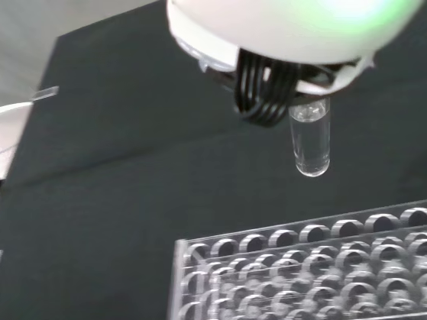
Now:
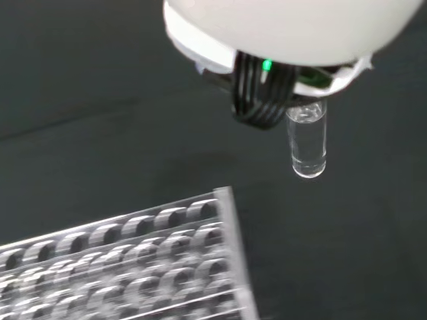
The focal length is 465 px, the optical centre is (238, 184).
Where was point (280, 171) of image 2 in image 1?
out of view
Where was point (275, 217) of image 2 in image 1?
out of view
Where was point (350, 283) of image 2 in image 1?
out of view
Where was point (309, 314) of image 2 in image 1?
out of view
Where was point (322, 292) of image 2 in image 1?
out of view
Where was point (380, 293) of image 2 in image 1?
out of view
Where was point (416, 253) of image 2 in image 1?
out of view
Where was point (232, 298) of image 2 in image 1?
out of view
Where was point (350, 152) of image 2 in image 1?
out of view
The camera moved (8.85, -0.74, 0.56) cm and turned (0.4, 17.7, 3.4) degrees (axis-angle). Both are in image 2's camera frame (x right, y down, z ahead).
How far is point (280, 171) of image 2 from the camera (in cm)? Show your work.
In image 1: out of view, so can't triangulate
Depth by eye ≈ 43.3 cm
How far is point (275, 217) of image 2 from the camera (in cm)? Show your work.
In image 1: out of view, so can't triangulate
Depth by eye ≈ 40.6 cm
